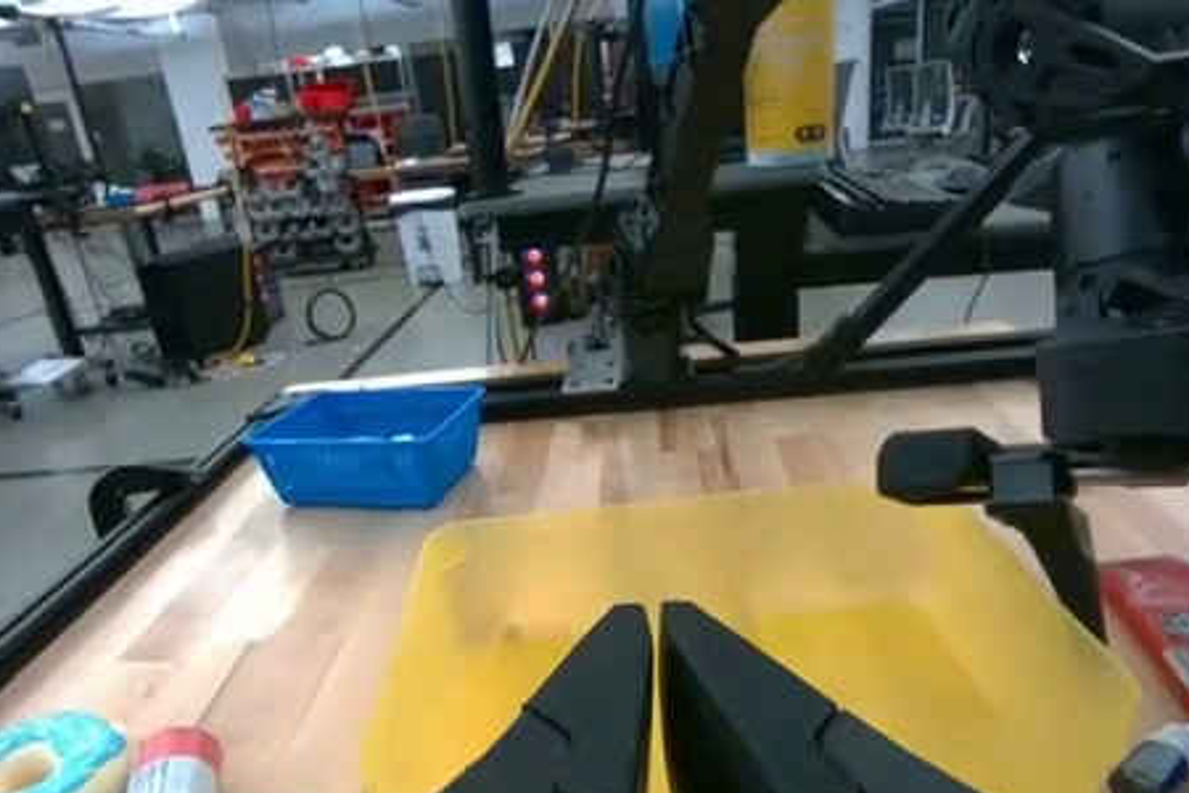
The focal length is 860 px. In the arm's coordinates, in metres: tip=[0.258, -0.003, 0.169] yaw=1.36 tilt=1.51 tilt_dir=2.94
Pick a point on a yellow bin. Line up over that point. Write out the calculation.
Yellow bin: at (786, 635)
Where the gripper would land: below the image
Error right in the image ≈ 0.070 m
Error up in the image ≈ 0.270 m
Image right, in the arm's axes = (cos(yaw), sin(yaw)) = (cos(1.36), sin(1.36)) = (0.209, 0.978)
Image up, in the arm's axes = (-sin(yaw), cos(yaw)) = (-0.978, 0.209)
Move = error right · image right + error up · image up = 0.070 · (0.209, 0.978) + 0.270 · (-0.978, 0.209) = (-0.249, 0.125) m
Goal = tip + move = (0.258, -0.003) + (-0.249, 0.125) = (0.009, 0.122) m
Length of the move = √((-0.249)² + 0.125²) = 0.279 m
Lined up before moving (within 0.02 m)? 0.279 ≥ 0.02, so no
